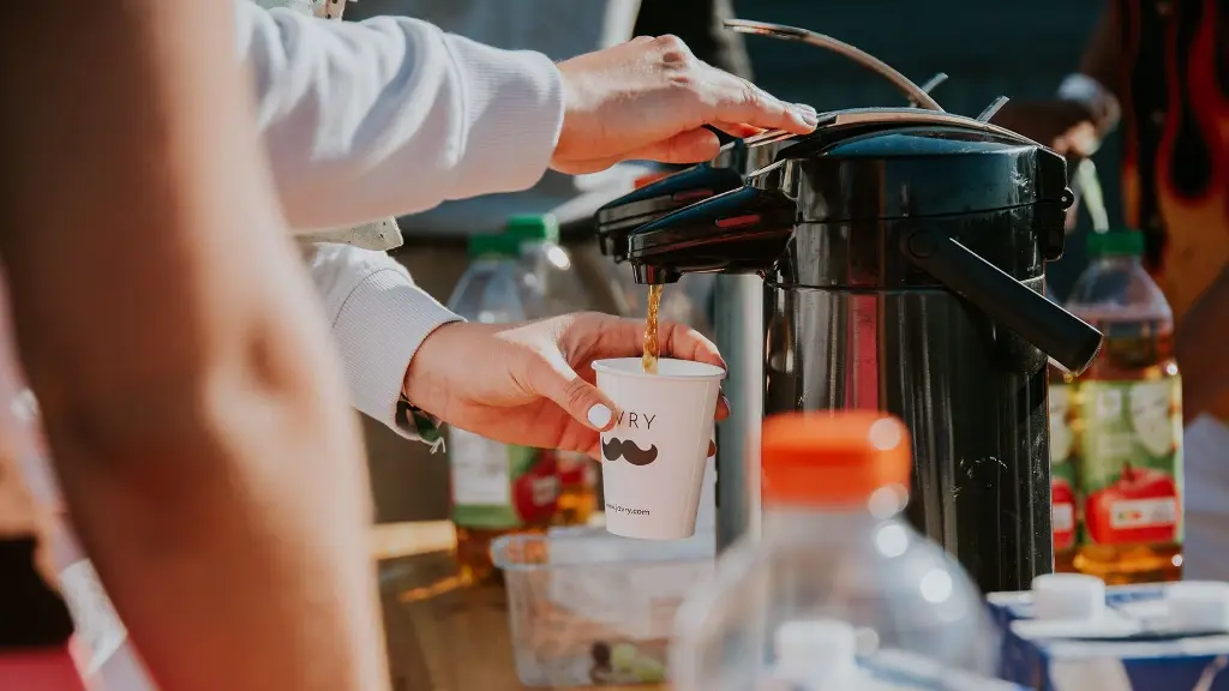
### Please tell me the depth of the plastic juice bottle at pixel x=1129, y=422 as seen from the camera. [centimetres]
Approx. 143.4 cm.

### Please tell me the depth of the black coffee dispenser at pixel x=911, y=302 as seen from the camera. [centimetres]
Approx. 107.6 cm.

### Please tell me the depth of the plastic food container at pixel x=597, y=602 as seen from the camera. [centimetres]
Approx. 137.0 cm.

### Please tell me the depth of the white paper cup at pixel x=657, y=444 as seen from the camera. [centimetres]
Approx. 111.4 cm.

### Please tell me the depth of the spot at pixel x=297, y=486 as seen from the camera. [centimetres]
Approx. 79.5 cm.

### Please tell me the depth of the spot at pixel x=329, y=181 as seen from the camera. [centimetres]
Approx. 97.1 cm.

